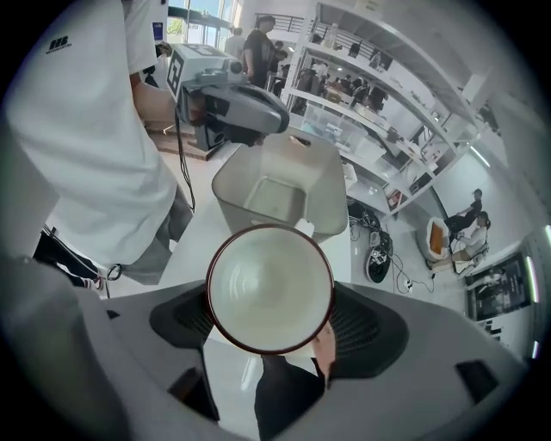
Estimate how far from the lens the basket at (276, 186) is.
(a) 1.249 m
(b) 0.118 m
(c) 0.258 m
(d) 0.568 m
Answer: (d)
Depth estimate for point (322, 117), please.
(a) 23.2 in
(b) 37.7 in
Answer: (b)
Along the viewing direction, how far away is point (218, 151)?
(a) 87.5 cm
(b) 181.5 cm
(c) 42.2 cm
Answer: (b)
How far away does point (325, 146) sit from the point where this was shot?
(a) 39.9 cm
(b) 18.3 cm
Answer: (a)
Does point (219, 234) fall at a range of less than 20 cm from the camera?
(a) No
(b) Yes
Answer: (a)
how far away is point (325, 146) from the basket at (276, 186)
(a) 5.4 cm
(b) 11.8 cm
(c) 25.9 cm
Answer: (c)
